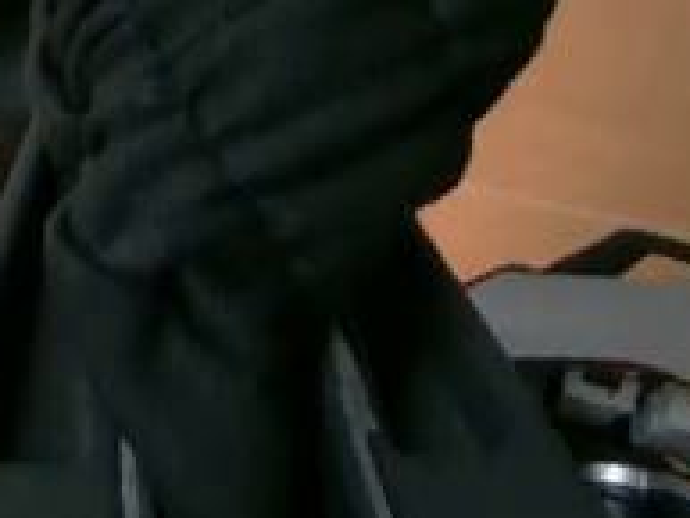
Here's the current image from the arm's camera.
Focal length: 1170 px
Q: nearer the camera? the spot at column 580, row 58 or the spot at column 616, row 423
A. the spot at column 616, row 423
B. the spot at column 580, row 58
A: A.
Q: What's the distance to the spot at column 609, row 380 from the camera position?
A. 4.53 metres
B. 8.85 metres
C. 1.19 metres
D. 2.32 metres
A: C.
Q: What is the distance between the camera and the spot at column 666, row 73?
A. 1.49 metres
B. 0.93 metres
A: A.
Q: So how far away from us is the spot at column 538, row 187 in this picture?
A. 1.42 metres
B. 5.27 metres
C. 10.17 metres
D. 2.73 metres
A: A.
